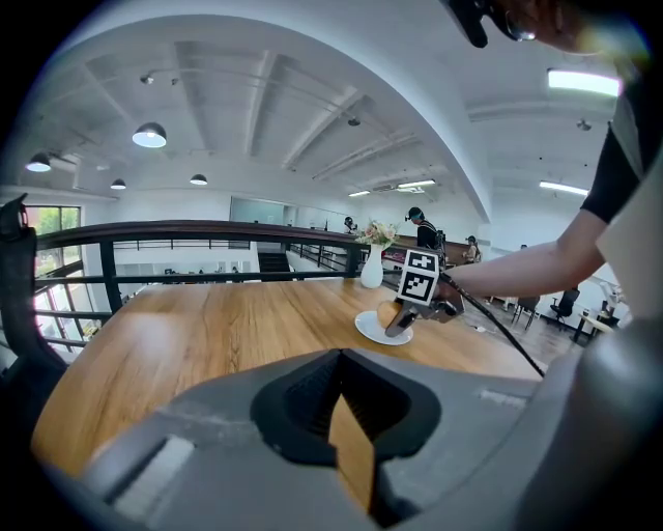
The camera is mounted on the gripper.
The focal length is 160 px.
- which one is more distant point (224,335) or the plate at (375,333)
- the plate at (375,333)
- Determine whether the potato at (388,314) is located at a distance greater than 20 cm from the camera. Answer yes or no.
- yes
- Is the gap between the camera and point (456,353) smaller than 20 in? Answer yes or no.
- yes
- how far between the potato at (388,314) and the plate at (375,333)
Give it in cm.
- 5.7 cm
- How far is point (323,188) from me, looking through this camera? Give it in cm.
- 623.1 cm
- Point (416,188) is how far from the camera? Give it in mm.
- 4156 mm
